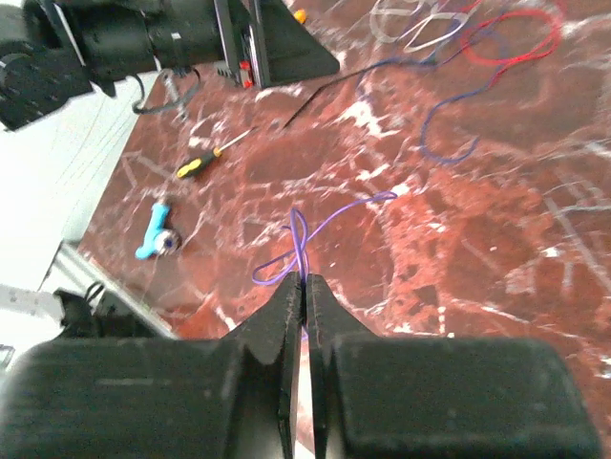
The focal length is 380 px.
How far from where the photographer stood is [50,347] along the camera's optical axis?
0.034 metres

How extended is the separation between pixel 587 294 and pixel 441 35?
346 mm

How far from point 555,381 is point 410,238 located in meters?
0.417

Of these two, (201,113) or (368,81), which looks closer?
(368,81)

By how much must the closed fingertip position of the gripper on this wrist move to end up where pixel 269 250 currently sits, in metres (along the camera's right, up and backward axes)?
(-0.048, -0.007, -0.379)

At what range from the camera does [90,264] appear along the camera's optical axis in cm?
72.4

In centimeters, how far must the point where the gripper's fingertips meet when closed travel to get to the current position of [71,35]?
26.4

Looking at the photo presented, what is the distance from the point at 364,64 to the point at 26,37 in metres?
0.393

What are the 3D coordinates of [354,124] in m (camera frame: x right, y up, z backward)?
(0.063, 0.145, -0.506)

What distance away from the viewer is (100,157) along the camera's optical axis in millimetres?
773

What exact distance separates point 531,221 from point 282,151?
1.108 feet

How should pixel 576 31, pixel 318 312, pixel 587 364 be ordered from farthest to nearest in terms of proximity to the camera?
pixel 576 31 > pixel 587 364 > pixel 318 312

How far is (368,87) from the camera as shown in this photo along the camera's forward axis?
0.508m

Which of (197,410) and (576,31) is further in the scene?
(576,31)

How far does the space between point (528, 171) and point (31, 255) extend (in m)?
0.874

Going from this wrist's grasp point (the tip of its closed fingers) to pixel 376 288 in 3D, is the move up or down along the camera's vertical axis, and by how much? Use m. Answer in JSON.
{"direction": "down", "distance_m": 0.048}

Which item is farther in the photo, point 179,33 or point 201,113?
point 201,113

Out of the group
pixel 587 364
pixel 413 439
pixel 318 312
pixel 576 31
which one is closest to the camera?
pixel 413 439

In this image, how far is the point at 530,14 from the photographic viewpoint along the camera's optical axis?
1.399 ft

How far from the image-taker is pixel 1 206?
678 millimetres

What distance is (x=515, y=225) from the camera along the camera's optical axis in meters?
0.386

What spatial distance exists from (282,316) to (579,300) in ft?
1.194

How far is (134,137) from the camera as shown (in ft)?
2.452

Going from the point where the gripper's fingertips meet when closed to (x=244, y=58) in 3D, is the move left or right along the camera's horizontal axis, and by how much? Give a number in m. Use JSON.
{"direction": "left", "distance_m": 0.049}

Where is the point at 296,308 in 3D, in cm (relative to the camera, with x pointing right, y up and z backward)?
(-0.3, -2.1, -10.3)

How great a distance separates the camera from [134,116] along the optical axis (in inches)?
30.15

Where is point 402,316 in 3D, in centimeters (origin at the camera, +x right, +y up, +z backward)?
(10.6, -9.5, -42.0)
